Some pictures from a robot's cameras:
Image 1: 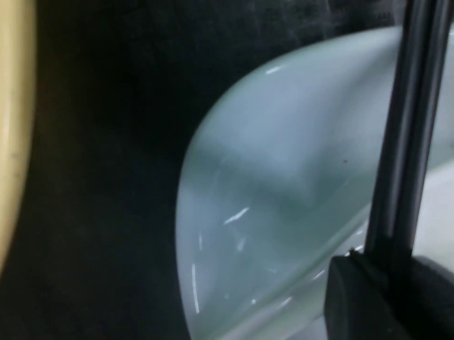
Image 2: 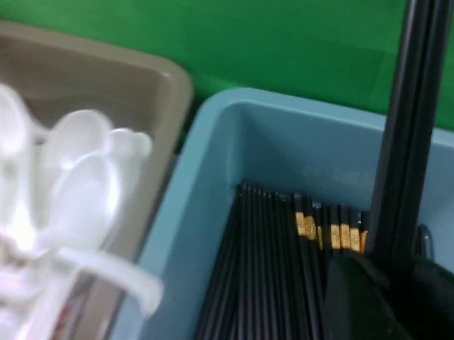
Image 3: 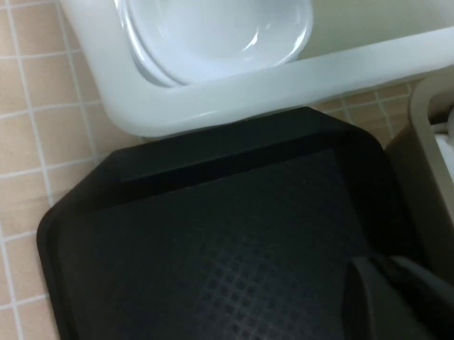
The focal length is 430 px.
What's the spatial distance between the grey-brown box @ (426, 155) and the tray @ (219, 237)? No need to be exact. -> 168 mm.
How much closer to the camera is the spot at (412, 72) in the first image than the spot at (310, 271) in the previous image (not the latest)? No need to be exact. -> 216 mm.
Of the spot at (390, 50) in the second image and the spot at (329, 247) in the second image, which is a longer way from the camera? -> The spot at (329, 247) in the second image.
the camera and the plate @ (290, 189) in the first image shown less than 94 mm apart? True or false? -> False.
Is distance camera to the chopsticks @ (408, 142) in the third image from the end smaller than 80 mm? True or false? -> False.
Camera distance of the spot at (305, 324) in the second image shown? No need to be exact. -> 301 mm.
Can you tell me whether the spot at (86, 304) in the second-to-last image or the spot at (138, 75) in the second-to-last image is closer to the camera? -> The spot at (86, 304) in the second-to-last image.
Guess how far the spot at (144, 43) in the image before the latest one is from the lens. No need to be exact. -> 336 mm.
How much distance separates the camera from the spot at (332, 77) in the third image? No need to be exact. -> 244 mm.
